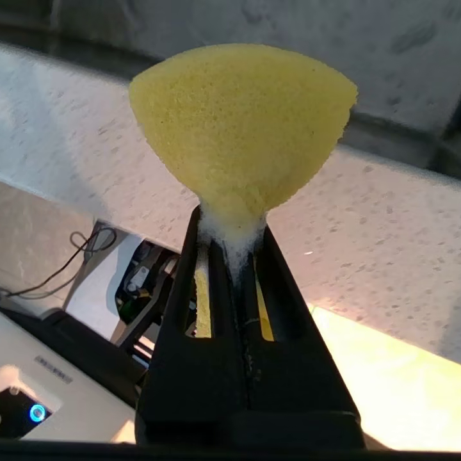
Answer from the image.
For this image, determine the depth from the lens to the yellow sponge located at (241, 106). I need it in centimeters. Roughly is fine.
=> 9 centimeters
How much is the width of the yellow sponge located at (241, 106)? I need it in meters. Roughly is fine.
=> 0.04 meters
